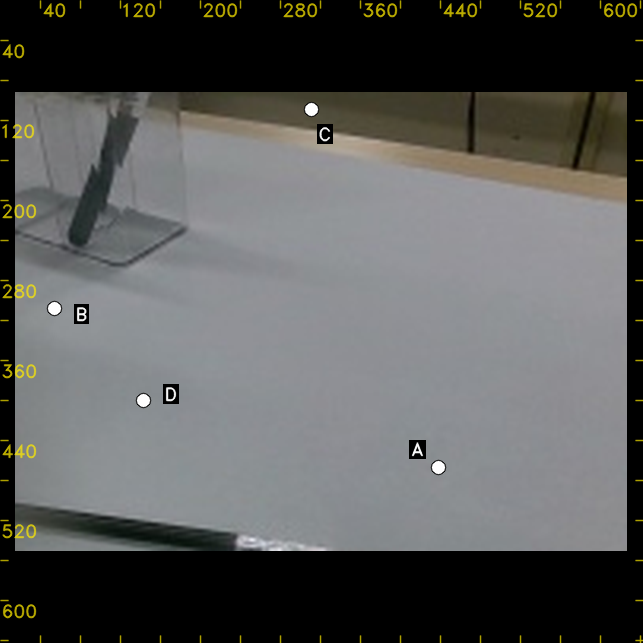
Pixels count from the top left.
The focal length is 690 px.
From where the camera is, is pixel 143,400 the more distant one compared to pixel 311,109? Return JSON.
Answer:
{"value": false}
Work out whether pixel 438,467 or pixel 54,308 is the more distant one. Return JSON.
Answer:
{"value": "pixel 54,308"}
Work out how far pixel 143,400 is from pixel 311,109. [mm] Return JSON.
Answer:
{"value_mm": 1499}
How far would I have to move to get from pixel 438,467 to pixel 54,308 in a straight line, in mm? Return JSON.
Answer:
{"value_mm": 190}
